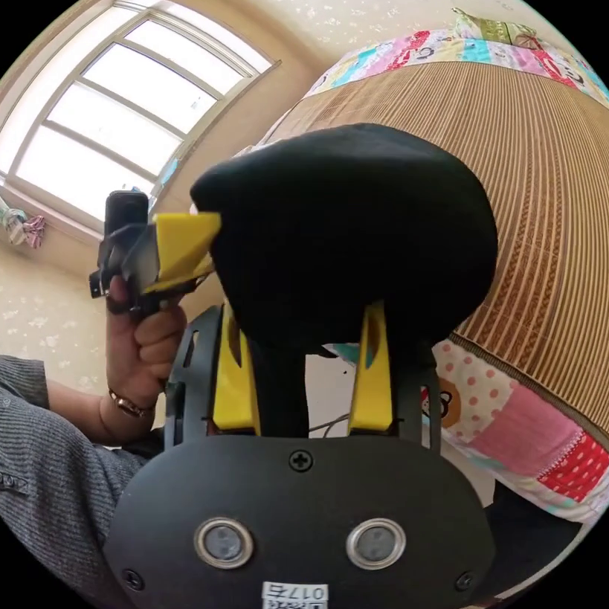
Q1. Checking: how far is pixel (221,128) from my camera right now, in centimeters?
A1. 112.7 centimeters.

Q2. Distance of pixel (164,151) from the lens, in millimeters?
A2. 1103 millimeters.

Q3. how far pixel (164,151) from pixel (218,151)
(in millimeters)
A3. 449 millimeters.

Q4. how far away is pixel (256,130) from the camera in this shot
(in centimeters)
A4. 123.1 centimeters.

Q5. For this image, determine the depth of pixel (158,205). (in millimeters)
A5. 1164 millimeters.

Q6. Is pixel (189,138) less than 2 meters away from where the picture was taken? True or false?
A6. True.

